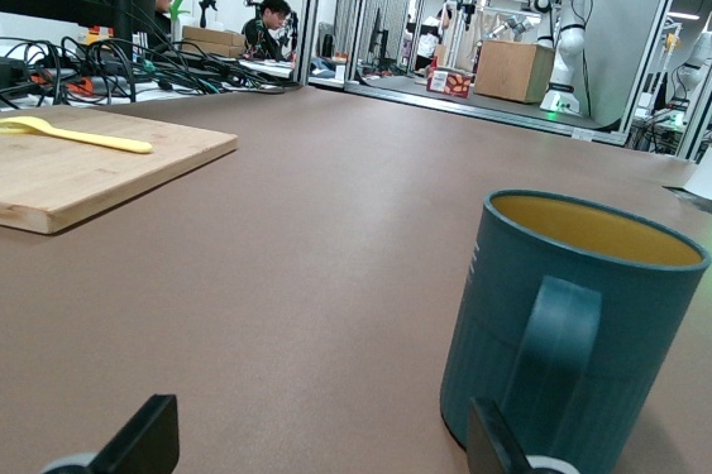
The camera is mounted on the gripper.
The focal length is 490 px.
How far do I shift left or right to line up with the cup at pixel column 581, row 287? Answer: Maybe 0.080 metres right.
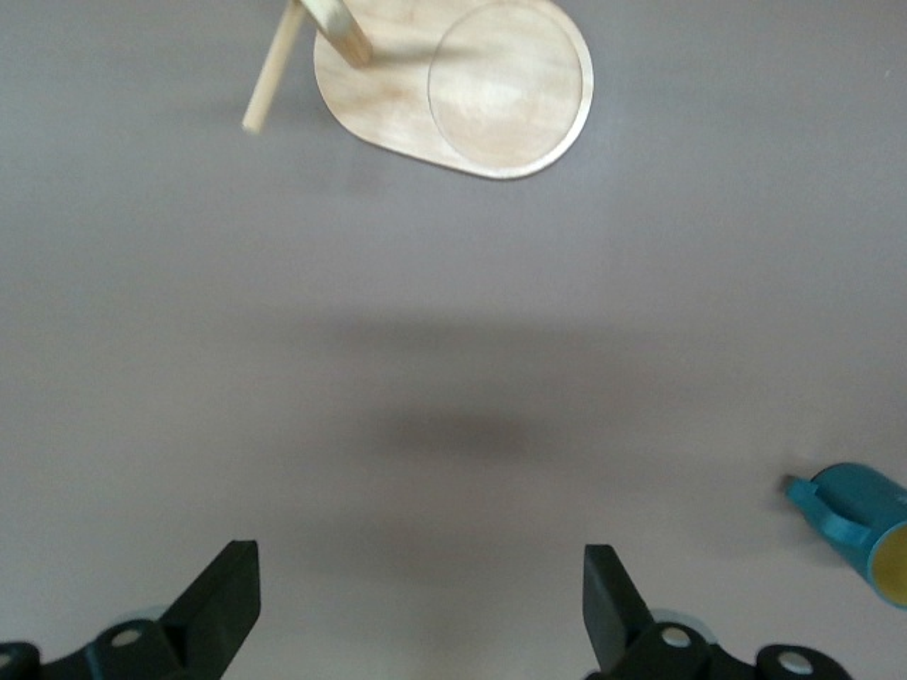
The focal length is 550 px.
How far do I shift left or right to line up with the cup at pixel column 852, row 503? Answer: Maybe 0.327 metres right.
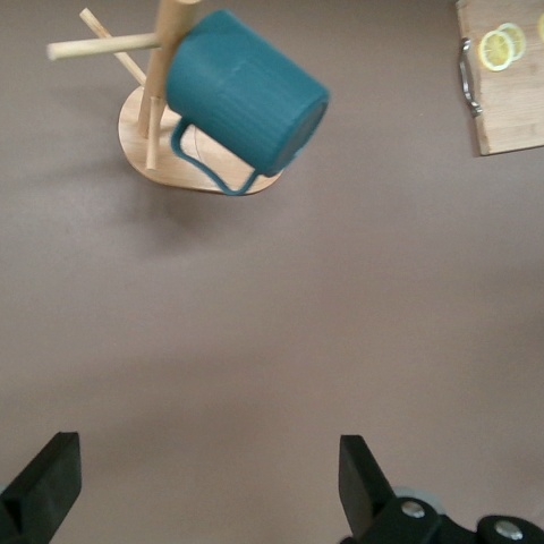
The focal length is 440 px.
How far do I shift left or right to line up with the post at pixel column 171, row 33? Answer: Maybe 0.035 metres left.
